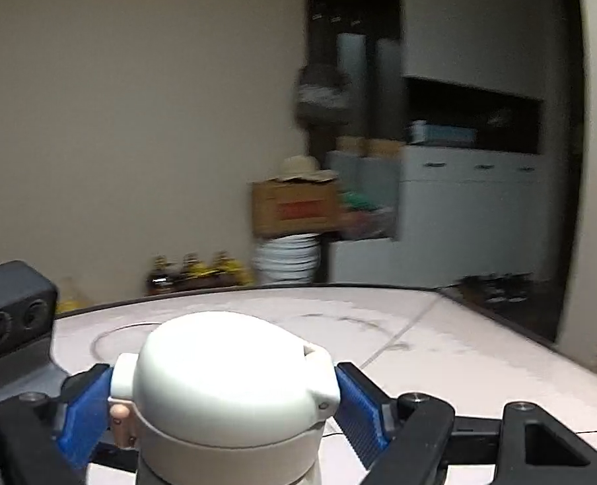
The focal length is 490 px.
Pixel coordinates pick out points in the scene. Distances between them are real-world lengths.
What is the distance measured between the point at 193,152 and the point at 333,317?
188.2 centimetres

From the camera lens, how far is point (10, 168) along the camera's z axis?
204.6 centimetres

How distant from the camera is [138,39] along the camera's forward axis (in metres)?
2.164

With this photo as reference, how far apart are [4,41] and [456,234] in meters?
2.562

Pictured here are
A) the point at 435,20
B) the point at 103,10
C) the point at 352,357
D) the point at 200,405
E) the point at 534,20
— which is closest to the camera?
the point at 200,405

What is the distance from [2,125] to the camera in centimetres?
198.9

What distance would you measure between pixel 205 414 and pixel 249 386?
0.013 meters

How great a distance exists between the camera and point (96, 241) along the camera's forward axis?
2.285 metres

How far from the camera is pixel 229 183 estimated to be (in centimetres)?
250.0

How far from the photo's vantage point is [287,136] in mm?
2575

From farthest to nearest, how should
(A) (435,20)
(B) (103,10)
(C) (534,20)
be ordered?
1. (C) (534,20)
2. (A) (435,20)
3. (B) (103,10)

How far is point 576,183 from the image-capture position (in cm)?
282.7

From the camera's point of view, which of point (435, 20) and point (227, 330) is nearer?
point (227, 330)

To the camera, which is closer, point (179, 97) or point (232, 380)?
point (232, 380)

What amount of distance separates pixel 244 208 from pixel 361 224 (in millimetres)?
613

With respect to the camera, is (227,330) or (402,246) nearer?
(227,330)

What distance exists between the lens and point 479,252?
109.53 inches

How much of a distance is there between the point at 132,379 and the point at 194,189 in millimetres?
2372

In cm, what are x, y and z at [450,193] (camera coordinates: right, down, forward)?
(84.4, -26.9, 262.4)

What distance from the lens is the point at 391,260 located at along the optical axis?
8.326ft

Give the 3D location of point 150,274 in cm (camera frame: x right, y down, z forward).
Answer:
(-73.9, 16.1, 238.9)

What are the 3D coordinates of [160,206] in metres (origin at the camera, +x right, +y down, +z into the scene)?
(-0.680, -0.180, 2.381)

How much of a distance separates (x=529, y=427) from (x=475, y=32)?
2.889 meters
